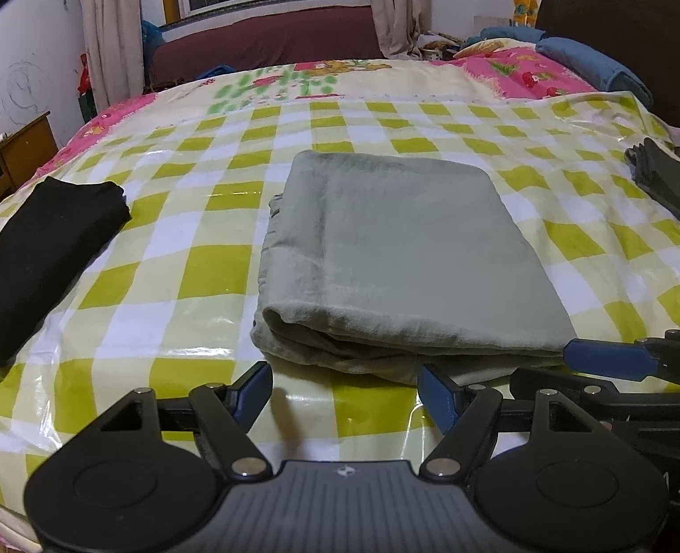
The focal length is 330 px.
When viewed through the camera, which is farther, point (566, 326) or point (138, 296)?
point (138, 296)

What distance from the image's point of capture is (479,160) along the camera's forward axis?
38.6 cm

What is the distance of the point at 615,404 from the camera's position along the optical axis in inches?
2.84

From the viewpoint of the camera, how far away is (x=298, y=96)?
63.8 centimetres

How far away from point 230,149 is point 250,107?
235 millimetres

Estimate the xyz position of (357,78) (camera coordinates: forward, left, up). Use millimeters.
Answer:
(766, -44, 529)

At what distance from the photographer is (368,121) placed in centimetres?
50.3

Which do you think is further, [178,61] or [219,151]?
[178,61]

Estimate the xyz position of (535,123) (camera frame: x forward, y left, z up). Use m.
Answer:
(0.542, -0.402, 0.321)

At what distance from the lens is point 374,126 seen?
0.483 m

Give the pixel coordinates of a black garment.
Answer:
[46, 246]

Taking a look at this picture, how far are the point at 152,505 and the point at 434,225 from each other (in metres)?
0.239

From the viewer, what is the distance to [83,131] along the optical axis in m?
0.840

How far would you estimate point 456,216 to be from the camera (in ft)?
0.812

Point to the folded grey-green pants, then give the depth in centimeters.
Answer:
[400, 259], 21.6 centimeters

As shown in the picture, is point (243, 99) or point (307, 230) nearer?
point (307, 230)

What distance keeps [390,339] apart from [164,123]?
73.8cm

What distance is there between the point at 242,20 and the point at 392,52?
1.049 m

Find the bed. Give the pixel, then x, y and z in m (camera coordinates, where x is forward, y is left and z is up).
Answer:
(121, 294), at (0.235, 0.184, -0.014)

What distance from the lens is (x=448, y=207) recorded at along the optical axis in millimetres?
255
